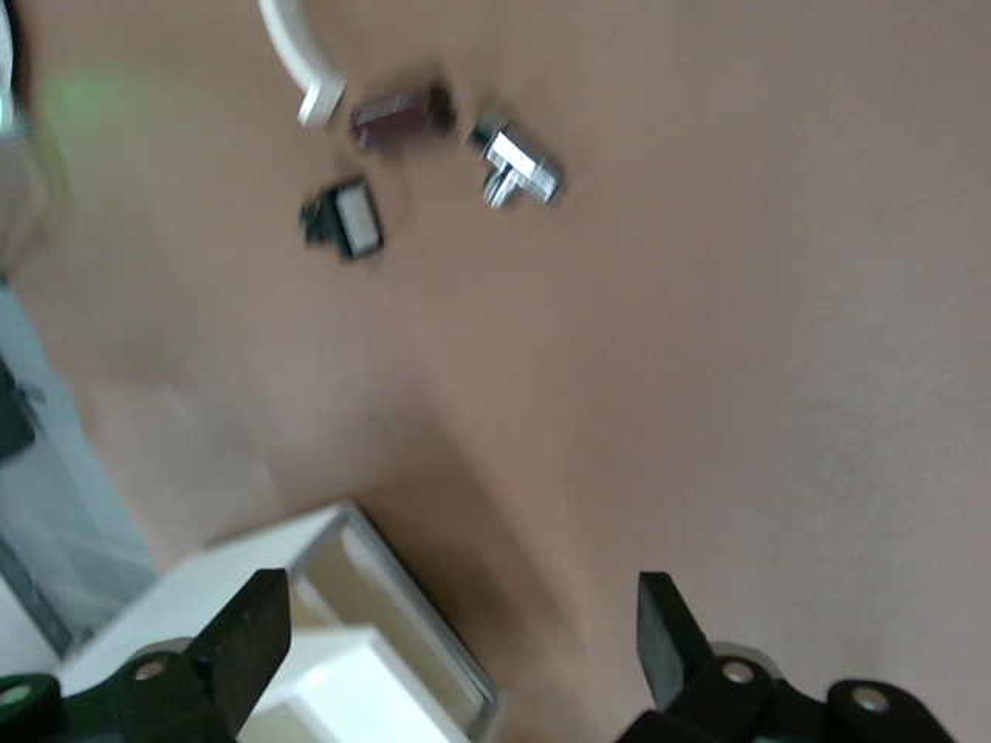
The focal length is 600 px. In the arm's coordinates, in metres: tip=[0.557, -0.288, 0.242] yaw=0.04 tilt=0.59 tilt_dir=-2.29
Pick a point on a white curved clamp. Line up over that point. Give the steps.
White curved clamp: at (321, 84)
Going straight down, the gripper lands at: (653, 297)
Error right in the image ~ -0.214 m
Error up in the image ~ 0.117 m
Image right, in the arm's axes = (cos(yaw), sin(yaw)) = (cos(0.04), sin(0.04)) = (0.999, 0.040)
Image up, in the arm's axes = (-sin(yaw), cos(yaw)) = (-0.040, 0.999)
Move = error right * image right + error up * image up = -0.214 * (0.999, 0.040) + 0.117 * (-0.040, 0.999) = (-0.218, 0.108) m
Target = tip + move = (0.557, -0.288) + (-0.218, 0.108) = (0.339, -0.180) m
Length of the move = sqrt((-0.218)**2 + 0.108**2) = 0.243 m
Lined up already (within 0.02 m)? 0.243 >= 0.02, so no
